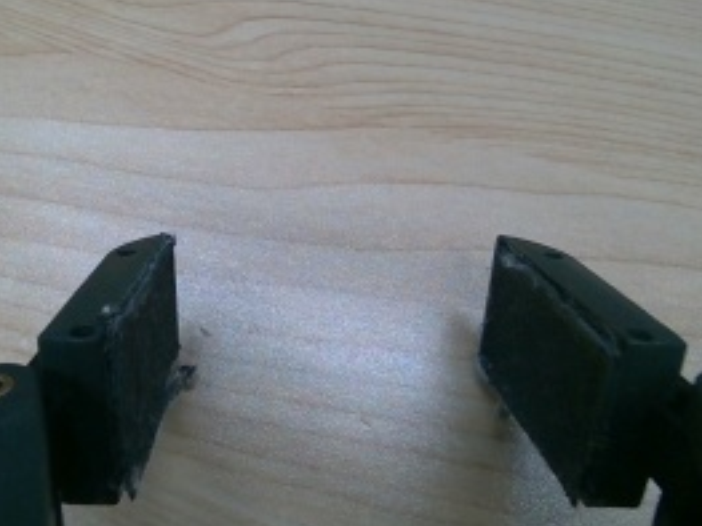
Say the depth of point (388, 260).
11.7 cm
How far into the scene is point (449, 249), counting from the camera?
12.0 cm
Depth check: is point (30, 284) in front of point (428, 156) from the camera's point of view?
yes
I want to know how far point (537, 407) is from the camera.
8.1 cm
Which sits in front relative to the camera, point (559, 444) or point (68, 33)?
point (559, 444)
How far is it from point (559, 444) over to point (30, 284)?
9.5 cm
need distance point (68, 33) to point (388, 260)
10.2 cm
